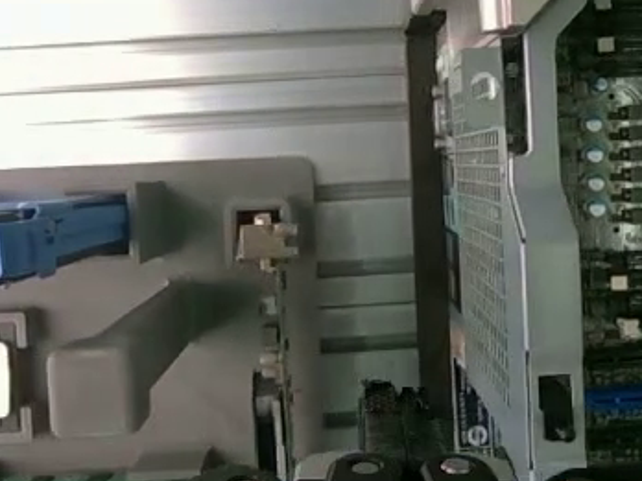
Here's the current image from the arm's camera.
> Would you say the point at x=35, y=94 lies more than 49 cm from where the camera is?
No.
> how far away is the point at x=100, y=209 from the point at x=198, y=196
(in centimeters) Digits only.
7.4
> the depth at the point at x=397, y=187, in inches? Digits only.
14.7
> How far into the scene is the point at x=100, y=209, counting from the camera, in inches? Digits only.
12.0
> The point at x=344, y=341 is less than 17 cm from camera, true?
No.
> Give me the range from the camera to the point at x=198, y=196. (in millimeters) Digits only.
372
